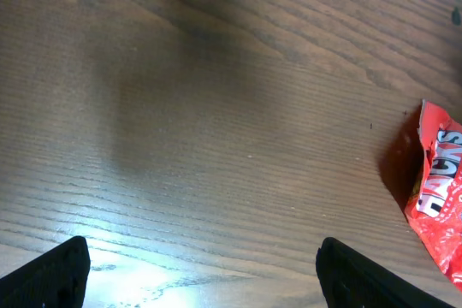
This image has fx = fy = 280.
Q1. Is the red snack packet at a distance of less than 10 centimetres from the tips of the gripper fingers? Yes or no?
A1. No.

